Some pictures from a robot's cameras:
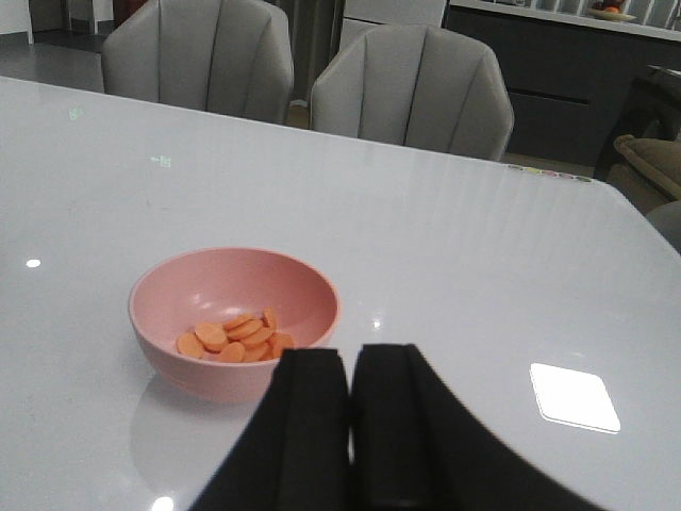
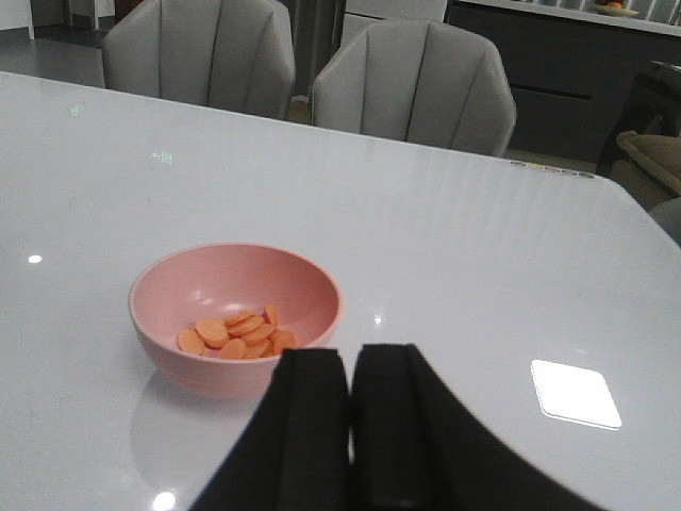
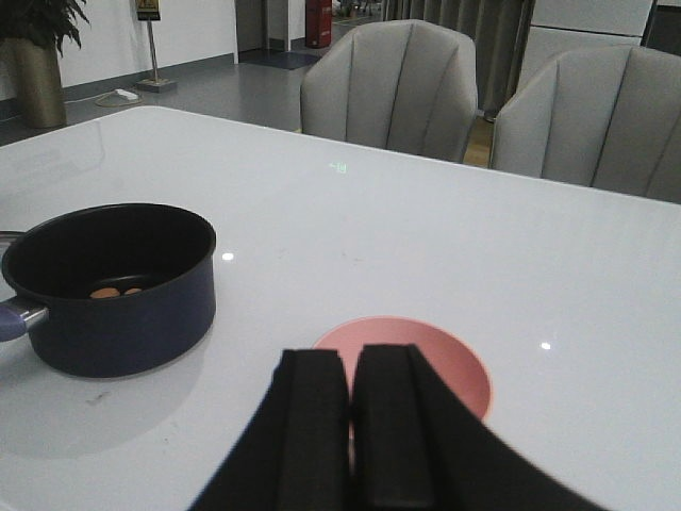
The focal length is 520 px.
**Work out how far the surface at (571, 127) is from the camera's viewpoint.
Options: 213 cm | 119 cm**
119 cm

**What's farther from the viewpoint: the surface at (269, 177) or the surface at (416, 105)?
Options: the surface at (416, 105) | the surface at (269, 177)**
the surface at (416, 105)

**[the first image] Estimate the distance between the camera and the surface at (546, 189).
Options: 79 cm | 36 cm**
79 cm

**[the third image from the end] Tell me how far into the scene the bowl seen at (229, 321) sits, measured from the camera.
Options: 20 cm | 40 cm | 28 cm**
40 cm

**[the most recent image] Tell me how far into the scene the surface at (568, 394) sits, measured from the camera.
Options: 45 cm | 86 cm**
45 cm

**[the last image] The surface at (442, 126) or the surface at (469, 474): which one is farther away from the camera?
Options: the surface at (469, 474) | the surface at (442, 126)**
the surface at (442, 126)

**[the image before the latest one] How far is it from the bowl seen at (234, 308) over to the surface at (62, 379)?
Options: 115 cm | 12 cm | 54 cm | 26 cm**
12 cm

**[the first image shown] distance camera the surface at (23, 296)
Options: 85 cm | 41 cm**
41 cm

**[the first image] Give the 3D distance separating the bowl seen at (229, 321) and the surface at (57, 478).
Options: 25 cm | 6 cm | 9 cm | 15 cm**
15 cm

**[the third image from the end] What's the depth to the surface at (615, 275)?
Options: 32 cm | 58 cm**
58 cm

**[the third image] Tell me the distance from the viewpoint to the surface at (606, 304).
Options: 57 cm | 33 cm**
57 cm

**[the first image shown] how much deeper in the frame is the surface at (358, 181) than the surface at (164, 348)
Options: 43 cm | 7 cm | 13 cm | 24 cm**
43 cm

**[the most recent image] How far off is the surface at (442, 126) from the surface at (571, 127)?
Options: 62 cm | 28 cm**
28 cm

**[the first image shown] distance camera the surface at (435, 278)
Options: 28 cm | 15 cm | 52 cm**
52 cm

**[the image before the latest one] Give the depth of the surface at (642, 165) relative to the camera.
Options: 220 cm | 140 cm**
140 cm

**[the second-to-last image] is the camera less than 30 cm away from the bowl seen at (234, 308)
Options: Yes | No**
No

